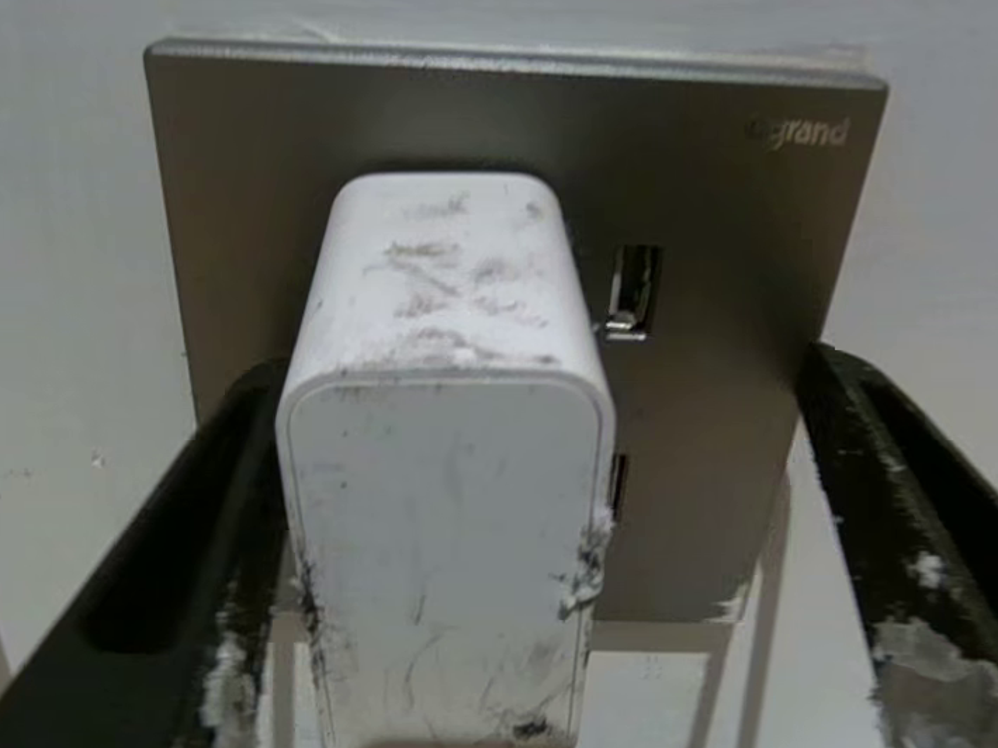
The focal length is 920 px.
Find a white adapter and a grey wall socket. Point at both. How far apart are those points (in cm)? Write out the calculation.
White adapter: at (446, 461), depth ≈ 7.4 cm
Grey wall socket: at (727, 224), depth ≈ 11.0 cm
Difference in the image plane ≈ 4.2 cm
Depth difference = 11.0 − 7.4 = 3.6 cm
Straight-line distance = √(difference in the image plane² + depth difference²) = √(4.2² + 3.6²) = 5.5 cm
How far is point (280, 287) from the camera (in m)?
0.11
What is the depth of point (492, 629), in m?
0.08
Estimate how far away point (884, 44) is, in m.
0.11
